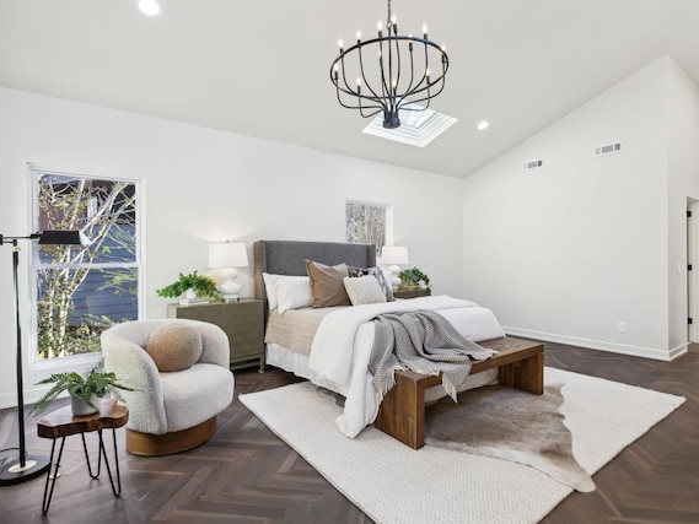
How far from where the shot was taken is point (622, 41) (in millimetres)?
4164

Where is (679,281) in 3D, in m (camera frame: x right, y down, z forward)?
(4.16, 0.25, 4.79)

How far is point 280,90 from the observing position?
4.05 metres

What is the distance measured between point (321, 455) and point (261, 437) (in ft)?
1.73

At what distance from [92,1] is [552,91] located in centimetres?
480

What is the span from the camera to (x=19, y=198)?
11.1ft

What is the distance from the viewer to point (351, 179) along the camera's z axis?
5.60m

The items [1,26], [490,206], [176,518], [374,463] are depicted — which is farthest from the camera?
[490,206]

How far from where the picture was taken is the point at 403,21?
3.45 meters

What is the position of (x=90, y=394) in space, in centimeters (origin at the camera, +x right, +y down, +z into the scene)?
(-129, 66, 202)

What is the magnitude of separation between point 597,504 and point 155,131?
4.61 metres

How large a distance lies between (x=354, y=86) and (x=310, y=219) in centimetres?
171

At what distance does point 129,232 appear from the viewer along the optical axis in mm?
4029

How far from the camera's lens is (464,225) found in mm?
6899

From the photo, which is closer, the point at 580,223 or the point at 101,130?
the point at 101,130

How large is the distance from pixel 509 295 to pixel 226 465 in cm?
508

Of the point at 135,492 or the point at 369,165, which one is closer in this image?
the point at 135,492

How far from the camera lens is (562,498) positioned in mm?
1948

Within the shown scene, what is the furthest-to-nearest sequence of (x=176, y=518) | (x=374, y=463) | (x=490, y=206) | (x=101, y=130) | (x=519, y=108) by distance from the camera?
1. (x=490, y=206)
2. (x=519, y=108)
3. (x=101, y=130)
4. (x=374, y=463)
5. (x=176, y=518)

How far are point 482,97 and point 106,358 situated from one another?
4.64m

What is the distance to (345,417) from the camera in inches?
109

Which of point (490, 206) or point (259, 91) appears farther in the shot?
point (490, 206)

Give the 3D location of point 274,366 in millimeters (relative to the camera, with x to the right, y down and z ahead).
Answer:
(-804, 1128, 4290)
